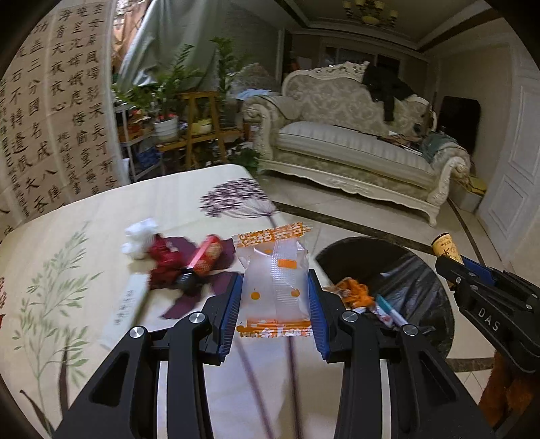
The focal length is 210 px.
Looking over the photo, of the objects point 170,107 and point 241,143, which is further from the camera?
point 241,143

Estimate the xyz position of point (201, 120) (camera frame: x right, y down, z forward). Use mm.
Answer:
(-430, -644, 1083)

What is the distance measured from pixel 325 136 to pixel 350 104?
2.293ft

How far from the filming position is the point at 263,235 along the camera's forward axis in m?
0.132

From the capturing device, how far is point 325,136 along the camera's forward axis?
4.532 feet

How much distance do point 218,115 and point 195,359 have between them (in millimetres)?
1344

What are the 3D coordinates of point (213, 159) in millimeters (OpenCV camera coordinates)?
(-417, -470, 1355)

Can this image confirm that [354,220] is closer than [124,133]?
No

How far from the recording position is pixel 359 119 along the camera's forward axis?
1.684 metres

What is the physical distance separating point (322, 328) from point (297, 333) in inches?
1.21

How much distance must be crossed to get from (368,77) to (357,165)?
1065 millimetres

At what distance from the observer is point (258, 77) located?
116.12 inches

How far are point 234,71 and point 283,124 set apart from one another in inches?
23.69

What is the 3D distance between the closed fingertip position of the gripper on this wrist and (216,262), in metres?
0.109

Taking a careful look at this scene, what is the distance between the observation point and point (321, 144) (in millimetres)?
1386

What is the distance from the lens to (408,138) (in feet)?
4.483

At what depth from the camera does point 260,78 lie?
2989 mm

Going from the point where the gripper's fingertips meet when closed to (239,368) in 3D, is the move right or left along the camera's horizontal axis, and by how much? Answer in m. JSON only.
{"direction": "left", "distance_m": 0.026}

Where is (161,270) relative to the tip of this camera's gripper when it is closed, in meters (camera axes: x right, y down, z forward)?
(-0.109, 0.008, 0.050)

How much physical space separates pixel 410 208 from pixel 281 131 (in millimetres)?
1284

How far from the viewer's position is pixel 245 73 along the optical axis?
105.28 inches

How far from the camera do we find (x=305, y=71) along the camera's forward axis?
5.759 ft

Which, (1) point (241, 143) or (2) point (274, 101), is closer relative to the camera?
(2) point (274, 101)

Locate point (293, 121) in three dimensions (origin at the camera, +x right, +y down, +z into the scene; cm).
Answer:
(17.8, -92.5, 164.2)

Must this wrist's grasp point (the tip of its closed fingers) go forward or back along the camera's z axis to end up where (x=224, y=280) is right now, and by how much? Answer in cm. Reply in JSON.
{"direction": "forward", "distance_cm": 7.3}

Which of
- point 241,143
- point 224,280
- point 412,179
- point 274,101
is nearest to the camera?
point 224,280

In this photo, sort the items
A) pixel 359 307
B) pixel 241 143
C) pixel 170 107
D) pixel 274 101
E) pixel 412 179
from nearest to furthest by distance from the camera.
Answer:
pixel 359 307 → pixel 170 107 → pixel 412 179 → pixel 274 101 → pixel 241 143
